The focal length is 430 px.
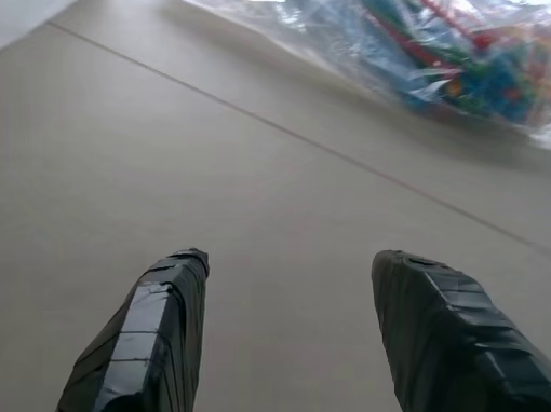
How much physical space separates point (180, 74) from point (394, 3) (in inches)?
6.25

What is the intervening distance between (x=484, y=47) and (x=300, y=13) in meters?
0.12

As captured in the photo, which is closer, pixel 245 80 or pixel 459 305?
pixel 459 305

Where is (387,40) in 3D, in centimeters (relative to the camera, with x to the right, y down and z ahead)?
(7.4, -11.1, 29.4)

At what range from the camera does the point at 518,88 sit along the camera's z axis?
29.4 centimetres

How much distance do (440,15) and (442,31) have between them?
13 mm

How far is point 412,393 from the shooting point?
0.249ft

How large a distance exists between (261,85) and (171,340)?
22.2cm

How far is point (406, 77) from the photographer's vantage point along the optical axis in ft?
0.94

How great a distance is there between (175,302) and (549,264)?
20.4 centimetres

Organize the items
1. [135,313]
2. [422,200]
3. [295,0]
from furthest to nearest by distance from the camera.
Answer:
1. [295,0]
2. [422,200]
3. [135,313]

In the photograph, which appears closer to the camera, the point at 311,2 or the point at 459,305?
the point at 459,305

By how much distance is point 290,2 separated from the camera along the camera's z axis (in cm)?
30.8

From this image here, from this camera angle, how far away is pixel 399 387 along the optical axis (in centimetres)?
8.0

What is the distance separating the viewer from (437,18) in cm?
29.6

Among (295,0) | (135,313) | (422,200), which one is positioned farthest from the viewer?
(295,0)

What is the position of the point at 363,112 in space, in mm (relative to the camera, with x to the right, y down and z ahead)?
(53, -57, 268)

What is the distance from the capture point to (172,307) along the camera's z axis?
67 millimetres

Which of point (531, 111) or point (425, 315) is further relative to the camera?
point (531, 111)

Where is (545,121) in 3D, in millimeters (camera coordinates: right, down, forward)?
(175, -55, 290)

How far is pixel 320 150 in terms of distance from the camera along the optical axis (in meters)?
0.23

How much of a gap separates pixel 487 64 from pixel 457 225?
13.8 cm

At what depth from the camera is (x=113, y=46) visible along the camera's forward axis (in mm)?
256
